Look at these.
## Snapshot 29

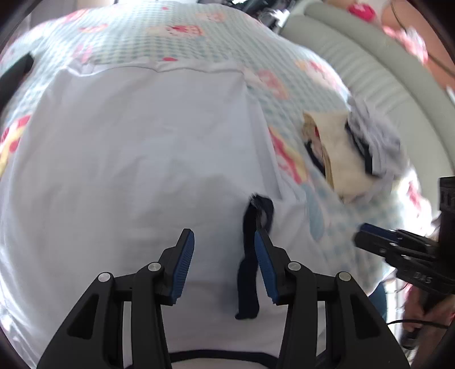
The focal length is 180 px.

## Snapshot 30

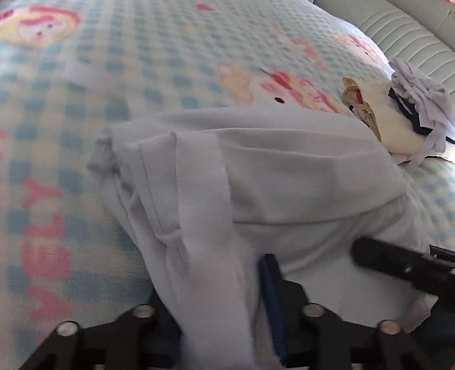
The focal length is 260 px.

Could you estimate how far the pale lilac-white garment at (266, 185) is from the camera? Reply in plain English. I'd estimate 11.6 centimetres.
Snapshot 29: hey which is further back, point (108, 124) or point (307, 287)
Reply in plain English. Point (108, 124), I'd say.
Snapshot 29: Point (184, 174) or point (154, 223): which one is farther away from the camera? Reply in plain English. Looks like point (184, 174).
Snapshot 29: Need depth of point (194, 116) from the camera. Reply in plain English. Looks like 21.7 centimetres.
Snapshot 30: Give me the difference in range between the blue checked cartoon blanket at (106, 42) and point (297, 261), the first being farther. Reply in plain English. It's 8.9 centimetres deeper.
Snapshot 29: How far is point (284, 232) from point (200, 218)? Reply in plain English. About 8.8 centimetres, straight-line.
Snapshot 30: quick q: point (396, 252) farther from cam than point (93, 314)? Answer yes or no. Yes.
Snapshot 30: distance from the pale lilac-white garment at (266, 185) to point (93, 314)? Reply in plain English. Somewhere around 9.6 centimetres.
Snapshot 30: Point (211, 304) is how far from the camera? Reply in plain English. Estimated at 7.9 centimetres.
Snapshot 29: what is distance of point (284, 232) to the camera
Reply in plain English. Depth: 17.4 centimetres.
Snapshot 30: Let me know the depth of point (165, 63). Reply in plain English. It's about 22.3 centimetres away.
